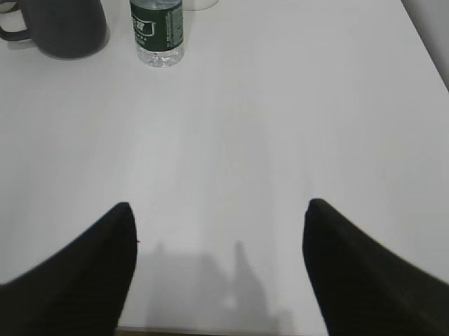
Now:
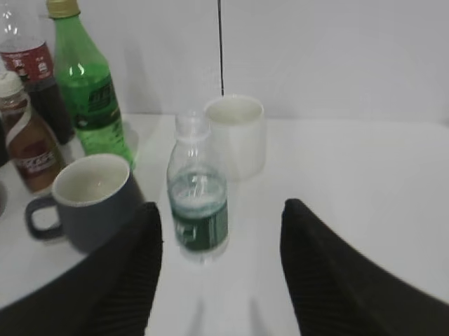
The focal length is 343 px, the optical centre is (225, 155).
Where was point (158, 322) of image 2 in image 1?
[123, 103]
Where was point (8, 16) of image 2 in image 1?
out of view
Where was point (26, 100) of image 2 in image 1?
out of view
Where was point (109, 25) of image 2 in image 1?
out of view
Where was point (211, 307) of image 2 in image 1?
[169, 95]
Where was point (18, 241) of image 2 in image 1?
out of view
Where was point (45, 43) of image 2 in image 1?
out of view
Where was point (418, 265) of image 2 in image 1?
[340, 72]
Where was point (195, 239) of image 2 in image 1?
[154, 34]
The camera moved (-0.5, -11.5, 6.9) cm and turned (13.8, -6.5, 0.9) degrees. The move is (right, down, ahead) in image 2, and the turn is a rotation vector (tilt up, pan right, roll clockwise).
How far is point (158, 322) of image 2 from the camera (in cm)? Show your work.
In image 1: (123, 103)
Lens distortion: small
Corrected for the turn = (123, 103) rotated by (-13.8, 6.5, -0.9) degrees = (165, 188)
Parallax in y = 188 - 322 = -134 px
Pixels from centre = 188 - 155 = 33 px
Depth = (focal length · move down - pixels from centre · move ahead) / parallax = (343 · (-11.5) - 33 · 6.9) / (-134) = (-3944.5 - 227.7) / (-134) = -4172.2 / (-134) = 31.1 cm
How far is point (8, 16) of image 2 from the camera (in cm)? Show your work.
In image 1: out of view, so can't triangulate
Depth by eye ≈ 45.0 cm
